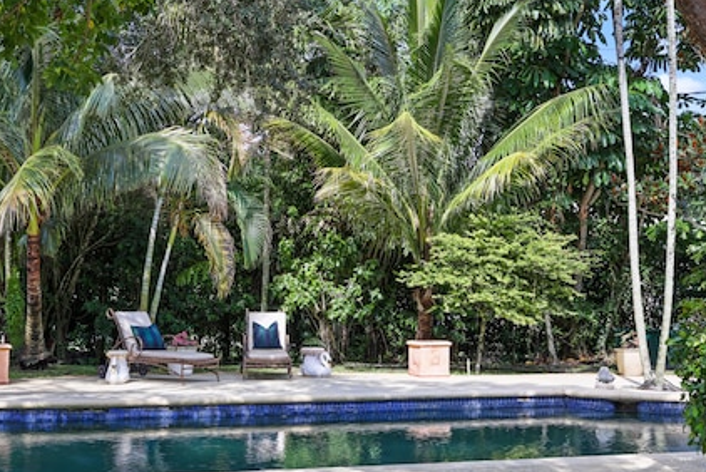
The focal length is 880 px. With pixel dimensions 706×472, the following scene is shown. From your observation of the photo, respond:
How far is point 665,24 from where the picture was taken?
52.5 ft

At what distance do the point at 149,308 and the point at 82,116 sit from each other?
12.7 ft

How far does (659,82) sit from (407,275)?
566 centimetres

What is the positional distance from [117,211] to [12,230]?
236 cm

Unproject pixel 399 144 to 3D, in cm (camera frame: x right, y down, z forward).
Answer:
(67, -134, 1325)

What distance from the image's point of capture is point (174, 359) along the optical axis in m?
11.7

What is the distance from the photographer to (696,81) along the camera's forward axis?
1578 cm

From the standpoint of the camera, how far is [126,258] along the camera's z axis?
49.0 ft

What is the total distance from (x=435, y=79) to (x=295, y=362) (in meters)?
5.19

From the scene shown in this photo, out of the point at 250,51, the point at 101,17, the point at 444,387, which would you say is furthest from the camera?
the point at 444,387

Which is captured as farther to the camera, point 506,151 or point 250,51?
point 506,151

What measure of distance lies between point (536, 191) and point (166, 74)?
25.4ft

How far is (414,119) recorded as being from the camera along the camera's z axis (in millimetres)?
13052

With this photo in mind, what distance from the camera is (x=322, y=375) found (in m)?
12.8

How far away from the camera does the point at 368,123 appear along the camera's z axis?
14.6m

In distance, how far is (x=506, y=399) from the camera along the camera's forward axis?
1113cm

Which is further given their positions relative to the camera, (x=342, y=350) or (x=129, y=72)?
(x=342, y=350)

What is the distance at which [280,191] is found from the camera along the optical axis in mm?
15514

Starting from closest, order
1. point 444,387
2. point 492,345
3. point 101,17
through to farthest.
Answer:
point 101,17 → point 444,387 → point 492,345

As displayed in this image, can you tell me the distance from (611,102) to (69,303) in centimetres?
969

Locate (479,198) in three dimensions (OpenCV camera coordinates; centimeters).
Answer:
(192, -57, 1377)

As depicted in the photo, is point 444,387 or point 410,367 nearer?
point 444,387

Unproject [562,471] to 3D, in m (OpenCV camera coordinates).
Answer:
(1.43, 1.60, 6.07)
